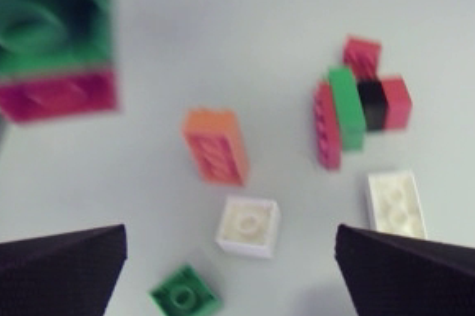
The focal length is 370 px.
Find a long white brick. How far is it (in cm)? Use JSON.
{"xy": [398, 200], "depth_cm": 21.9}
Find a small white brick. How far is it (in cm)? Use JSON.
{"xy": [248, 226], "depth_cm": 23.0}
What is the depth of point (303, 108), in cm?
30.8
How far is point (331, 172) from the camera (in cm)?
26.4
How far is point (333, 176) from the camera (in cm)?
26.2
